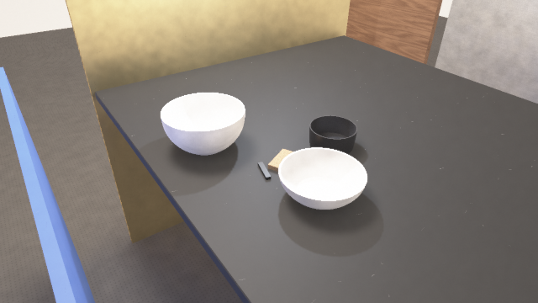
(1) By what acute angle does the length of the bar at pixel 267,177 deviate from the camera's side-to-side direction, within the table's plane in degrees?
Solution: around 71 degrees
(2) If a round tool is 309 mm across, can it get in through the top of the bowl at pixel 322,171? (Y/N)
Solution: N
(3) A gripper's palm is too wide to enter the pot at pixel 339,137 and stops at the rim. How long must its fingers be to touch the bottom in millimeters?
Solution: around 51 mm
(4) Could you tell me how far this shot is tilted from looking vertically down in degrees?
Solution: around 56 degrees
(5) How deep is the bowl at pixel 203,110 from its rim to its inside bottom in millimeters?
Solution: around 99 mm
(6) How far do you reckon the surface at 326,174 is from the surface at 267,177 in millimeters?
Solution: around 140 mm
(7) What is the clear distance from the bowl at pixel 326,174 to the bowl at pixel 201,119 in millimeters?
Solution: around 149 mm
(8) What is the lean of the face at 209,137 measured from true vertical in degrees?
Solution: around 5 degrees
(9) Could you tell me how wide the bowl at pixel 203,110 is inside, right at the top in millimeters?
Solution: around 206 mm
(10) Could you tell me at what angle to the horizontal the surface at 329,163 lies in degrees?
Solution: around 54 degrees
